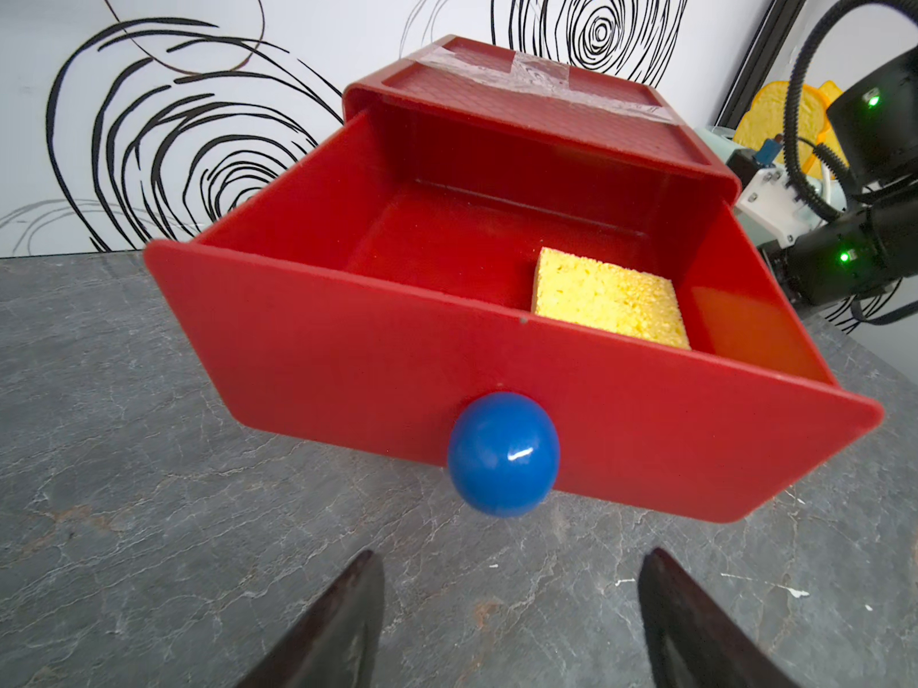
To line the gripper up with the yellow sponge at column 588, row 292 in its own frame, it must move 24 mm up.
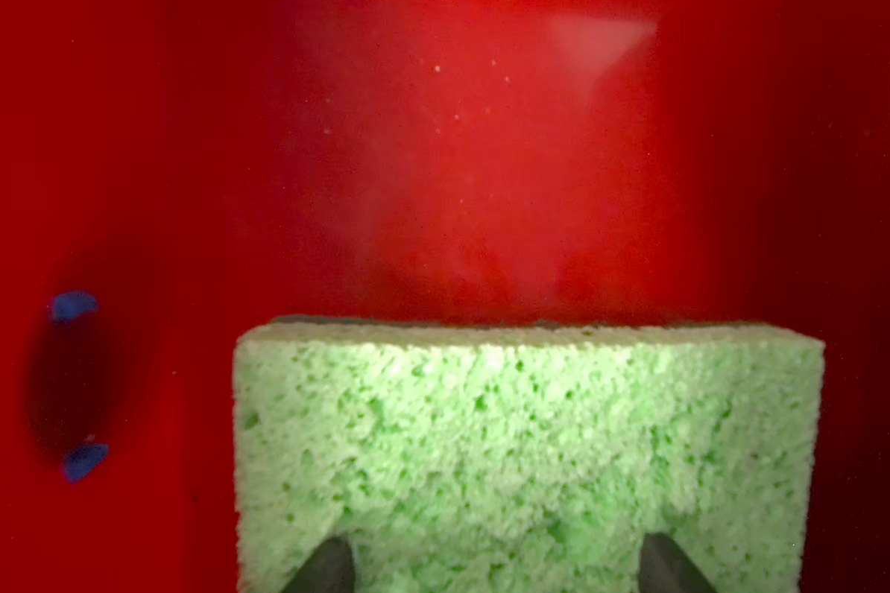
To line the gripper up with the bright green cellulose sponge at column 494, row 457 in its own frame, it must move 22 mm up.
